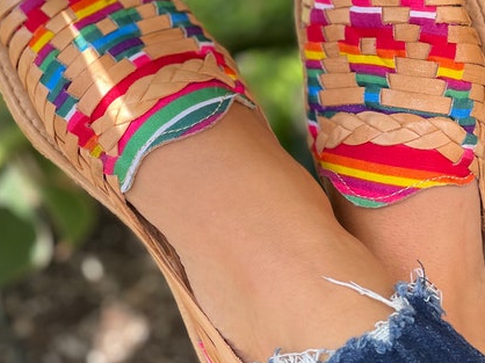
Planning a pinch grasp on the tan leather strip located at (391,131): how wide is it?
0.5 inches.
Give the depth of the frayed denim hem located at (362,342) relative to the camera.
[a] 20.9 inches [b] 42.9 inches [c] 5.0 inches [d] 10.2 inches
a
